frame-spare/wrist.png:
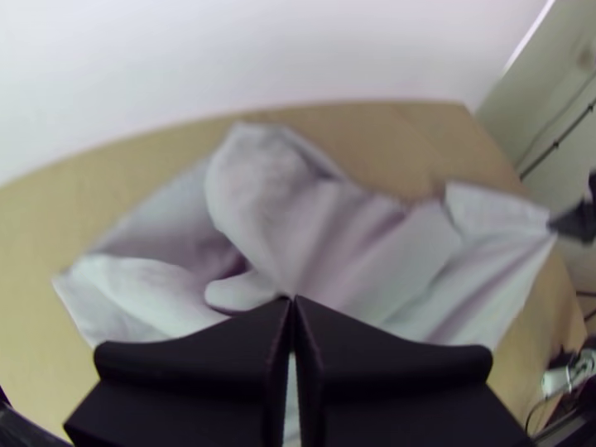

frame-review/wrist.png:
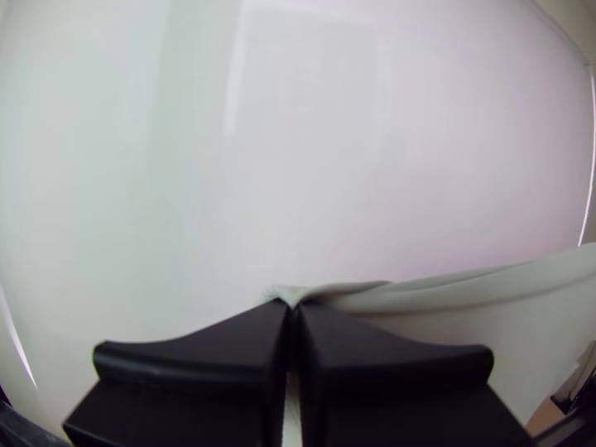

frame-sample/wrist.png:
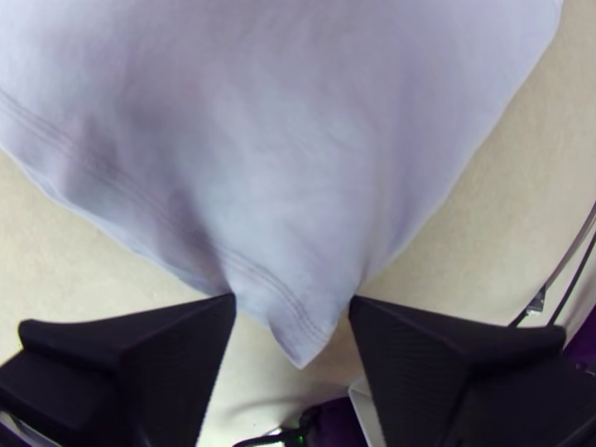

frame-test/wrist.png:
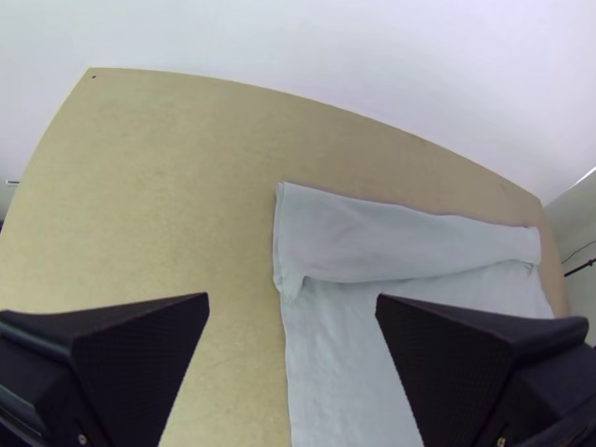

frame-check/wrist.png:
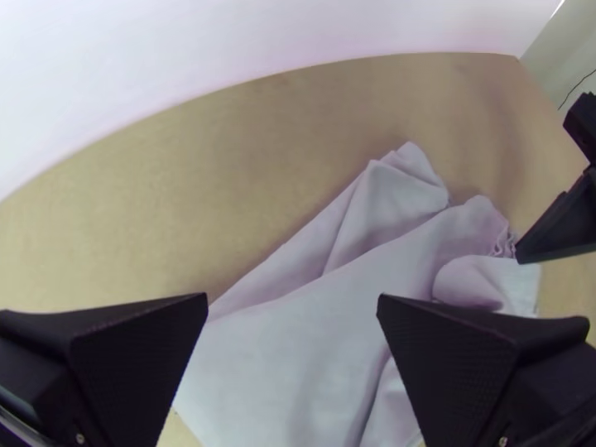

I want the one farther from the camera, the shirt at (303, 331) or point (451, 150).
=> point (451, 150)
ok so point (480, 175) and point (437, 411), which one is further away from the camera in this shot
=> point (480, 175)
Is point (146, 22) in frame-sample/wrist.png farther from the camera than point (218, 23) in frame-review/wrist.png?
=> nope
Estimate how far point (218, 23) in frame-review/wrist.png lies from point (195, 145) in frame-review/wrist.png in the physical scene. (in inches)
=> 7.0
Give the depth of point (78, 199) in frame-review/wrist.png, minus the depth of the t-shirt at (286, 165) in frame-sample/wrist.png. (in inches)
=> 9.9
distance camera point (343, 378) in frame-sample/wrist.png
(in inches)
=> 6.3
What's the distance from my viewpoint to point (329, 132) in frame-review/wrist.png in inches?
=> 13.2
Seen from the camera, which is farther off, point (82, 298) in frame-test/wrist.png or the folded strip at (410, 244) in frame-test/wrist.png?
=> folded strip at (410, 244) in frame-test/wrist.png
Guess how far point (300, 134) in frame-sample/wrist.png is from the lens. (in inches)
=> 3.7
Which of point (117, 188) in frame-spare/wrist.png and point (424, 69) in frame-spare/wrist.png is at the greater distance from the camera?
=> point (424, 69) in frame-spare/wrist.png
